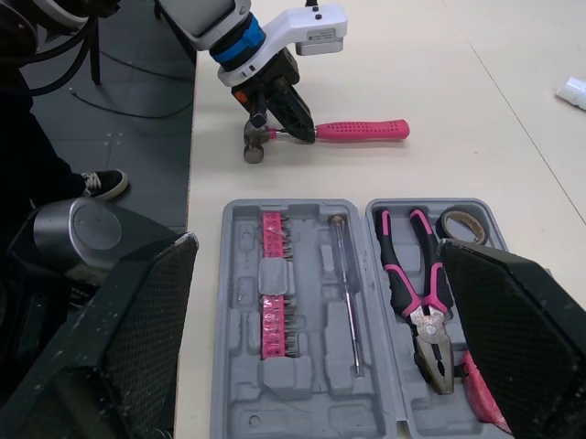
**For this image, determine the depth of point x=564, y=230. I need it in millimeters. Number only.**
347

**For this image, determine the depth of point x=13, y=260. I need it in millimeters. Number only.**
305

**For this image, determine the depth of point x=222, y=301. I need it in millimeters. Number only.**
265

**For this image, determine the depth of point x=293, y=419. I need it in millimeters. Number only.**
241

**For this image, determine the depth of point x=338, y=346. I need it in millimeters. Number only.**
257

